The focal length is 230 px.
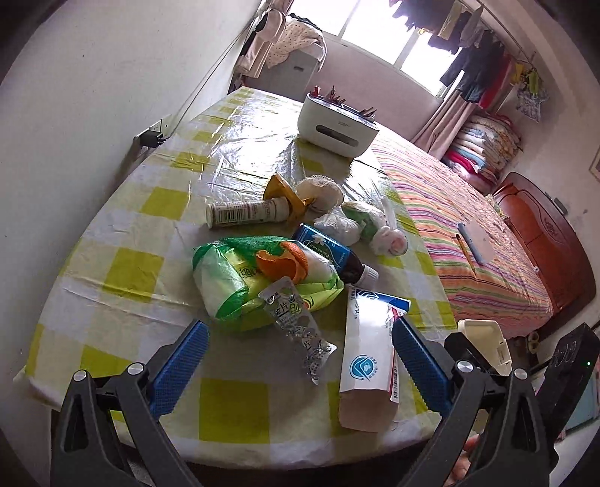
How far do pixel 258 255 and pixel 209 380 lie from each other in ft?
0.384

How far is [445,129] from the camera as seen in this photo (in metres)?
2.128

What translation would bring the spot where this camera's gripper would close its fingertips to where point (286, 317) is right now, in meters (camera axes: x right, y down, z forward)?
(-0.011, 0.019, 0.059)

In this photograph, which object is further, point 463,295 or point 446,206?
point 446,206

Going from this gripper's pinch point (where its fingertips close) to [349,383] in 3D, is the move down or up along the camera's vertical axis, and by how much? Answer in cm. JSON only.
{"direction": "down", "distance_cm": 7.2}

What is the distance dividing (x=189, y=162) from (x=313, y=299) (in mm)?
299

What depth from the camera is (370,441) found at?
16.2 centimetres

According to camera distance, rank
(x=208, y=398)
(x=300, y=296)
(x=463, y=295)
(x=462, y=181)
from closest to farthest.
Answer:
(x=208, y=398) → (x=300, y=296) → (x=463, y=295) → (x=462, y=181)

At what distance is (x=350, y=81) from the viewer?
2.037m

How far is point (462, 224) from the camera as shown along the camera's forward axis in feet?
1.915

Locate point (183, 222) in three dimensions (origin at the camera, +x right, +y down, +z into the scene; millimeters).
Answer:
(-140, -38, 248)

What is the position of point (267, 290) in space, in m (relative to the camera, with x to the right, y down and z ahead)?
(-0.026, 0.029, 0.185)

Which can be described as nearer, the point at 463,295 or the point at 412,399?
the point at 412,399

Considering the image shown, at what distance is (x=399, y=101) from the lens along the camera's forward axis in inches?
85.13

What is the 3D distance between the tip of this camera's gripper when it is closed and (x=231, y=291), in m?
0.076

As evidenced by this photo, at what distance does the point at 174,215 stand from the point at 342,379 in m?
0.257

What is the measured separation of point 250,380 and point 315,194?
0.255 meters

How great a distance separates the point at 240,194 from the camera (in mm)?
321

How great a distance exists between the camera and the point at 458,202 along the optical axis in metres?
0.862

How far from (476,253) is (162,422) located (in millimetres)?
753

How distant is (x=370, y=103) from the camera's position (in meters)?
2.225

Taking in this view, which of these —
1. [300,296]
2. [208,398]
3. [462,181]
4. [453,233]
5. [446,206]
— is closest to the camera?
[208,398]

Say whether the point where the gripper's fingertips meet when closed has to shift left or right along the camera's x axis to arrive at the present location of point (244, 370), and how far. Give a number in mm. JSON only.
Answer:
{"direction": "left", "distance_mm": 47}

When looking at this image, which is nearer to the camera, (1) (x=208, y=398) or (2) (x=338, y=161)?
(1) (x=208, y=398)

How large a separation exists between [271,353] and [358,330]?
8.5 centimetres

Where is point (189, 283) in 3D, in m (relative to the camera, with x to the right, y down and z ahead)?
(-0.109, 0.028, 0.207)

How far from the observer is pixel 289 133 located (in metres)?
0.558
